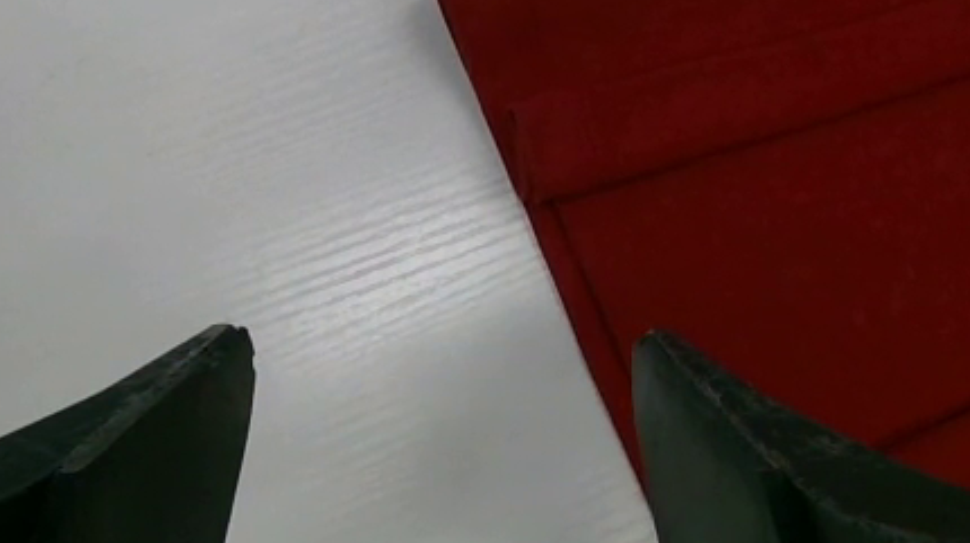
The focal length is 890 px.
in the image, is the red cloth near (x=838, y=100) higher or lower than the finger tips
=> Higher.
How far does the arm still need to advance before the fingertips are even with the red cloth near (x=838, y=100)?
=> 0.121 m.
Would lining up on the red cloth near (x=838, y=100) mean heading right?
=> Yes.
